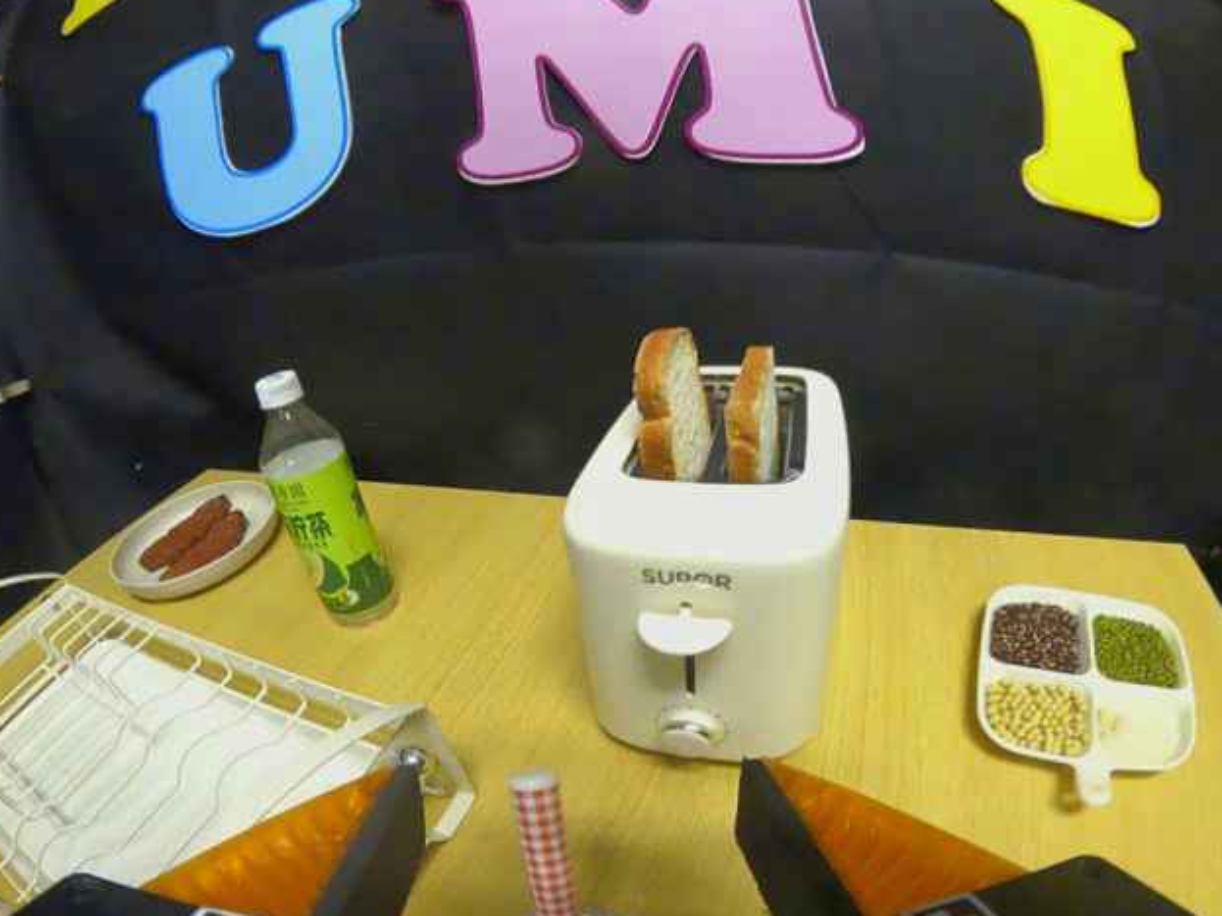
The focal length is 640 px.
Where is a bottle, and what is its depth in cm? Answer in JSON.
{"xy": [308, 475], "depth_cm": 37.5}
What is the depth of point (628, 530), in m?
0.247
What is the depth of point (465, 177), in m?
0.469
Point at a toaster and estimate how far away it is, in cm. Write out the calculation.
Pixel: (701, 559)
Edges: (569, 563), (840, 563)
Apparent size = 840 − 569 = 271 px
True size ≈ 10.7 cm
Distance = focal length × true size / apparent size = 640 × 10.7 / 271 = 25.3 cm
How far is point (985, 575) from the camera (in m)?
0.397
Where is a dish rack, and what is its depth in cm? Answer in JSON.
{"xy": [118, 740], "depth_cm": 34.4}
